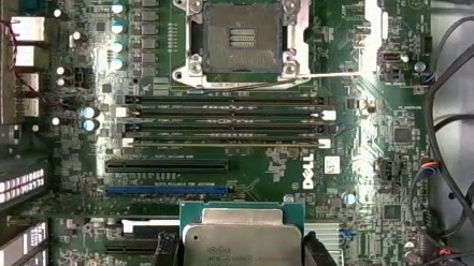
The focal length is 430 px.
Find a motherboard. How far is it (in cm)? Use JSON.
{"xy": [205, 75], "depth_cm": 31.9}
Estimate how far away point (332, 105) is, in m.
0.304
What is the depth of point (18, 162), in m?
0.276
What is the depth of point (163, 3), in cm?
31.9
